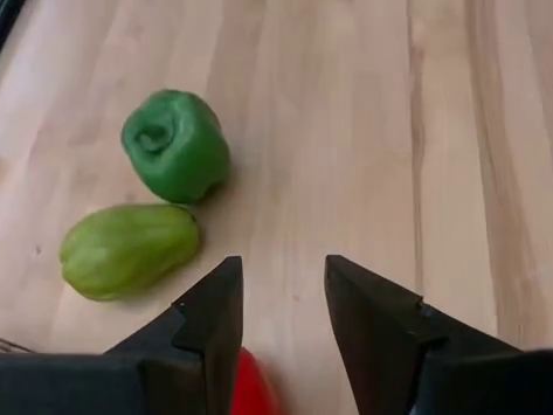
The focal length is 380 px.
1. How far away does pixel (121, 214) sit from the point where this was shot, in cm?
I'd estimate 27.4 cm.
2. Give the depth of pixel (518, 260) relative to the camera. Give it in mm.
Estimated at 264 mm.
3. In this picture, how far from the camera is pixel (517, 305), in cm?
Looks like 25.3 cm.
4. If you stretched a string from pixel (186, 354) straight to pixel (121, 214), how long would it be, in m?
That's roughly 0.241 m.
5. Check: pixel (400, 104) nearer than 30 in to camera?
yes
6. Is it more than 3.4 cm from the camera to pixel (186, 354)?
yes
